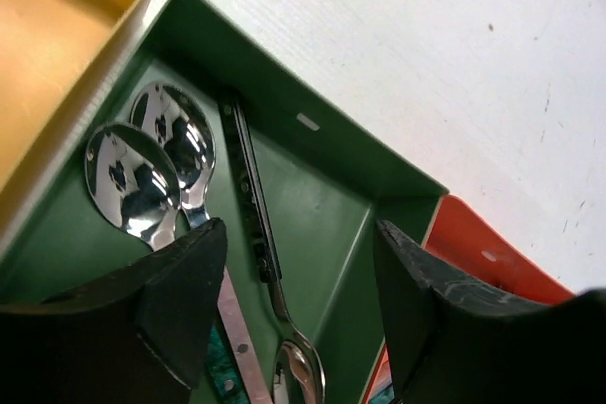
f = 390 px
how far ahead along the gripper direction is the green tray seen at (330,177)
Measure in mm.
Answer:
About 92 millimetres.
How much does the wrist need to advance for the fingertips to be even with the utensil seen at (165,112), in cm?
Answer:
That'd be 6.9 centimetres.
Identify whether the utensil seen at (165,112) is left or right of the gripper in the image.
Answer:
I'm going with left.
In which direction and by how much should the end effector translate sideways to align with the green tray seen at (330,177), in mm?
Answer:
17 millimetres to the right, more or less.
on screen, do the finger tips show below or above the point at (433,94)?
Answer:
The finger tips appear below the point at (433,94) in the image.
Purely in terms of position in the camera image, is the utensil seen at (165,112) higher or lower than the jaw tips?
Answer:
The utensil seen at (165,112) is higher in the camera image.
